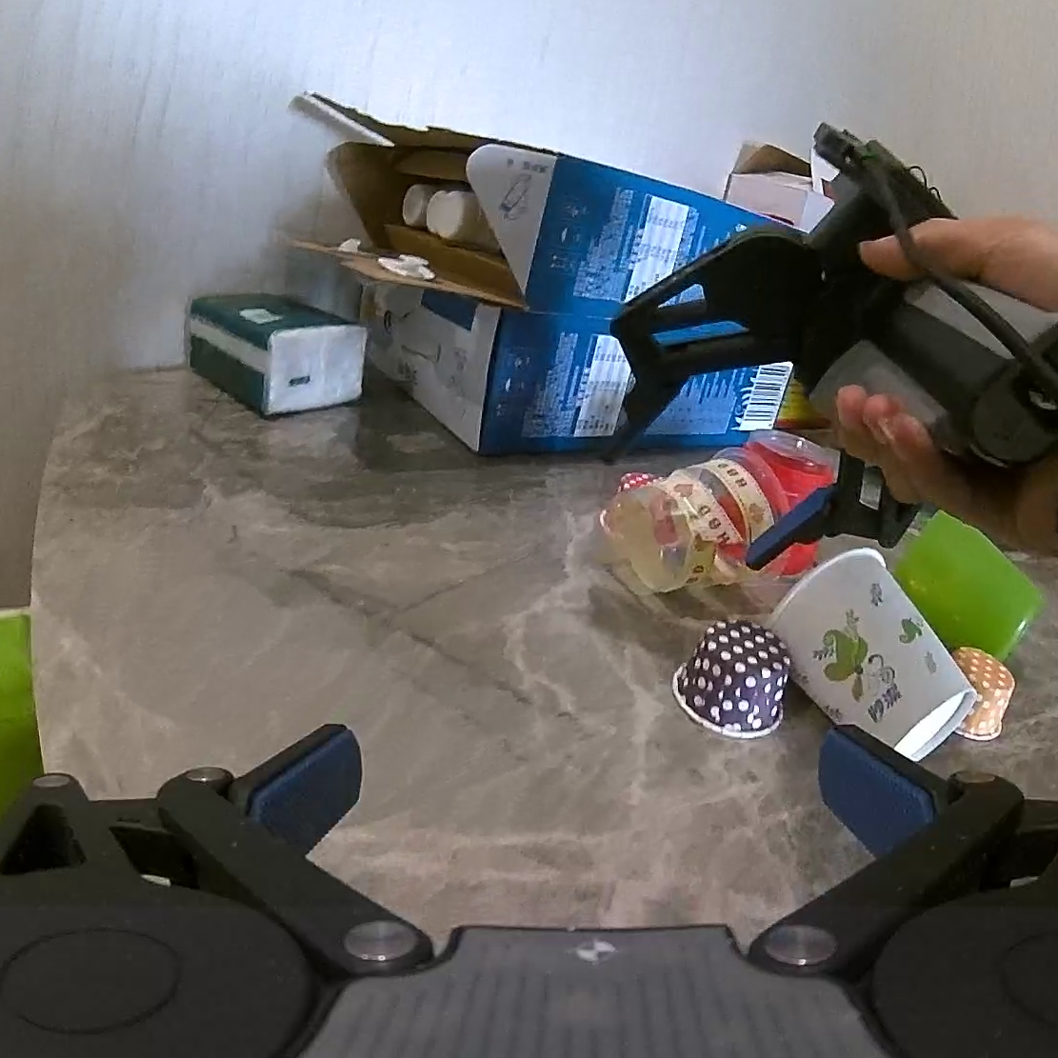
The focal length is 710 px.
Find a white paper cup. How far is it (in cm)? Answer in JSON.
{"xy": [866, 656], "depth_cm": 26.9}
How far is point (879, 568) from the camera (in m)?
0.293
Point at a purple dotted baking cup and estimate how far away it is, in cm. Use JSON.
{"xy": [728, 686], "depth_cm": 27.8}
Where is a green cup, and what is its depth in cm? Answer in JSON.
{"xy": [977, 600], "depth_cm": 35.6}
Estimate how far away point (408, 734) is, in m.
0.244
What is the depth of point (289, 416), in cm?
47.1
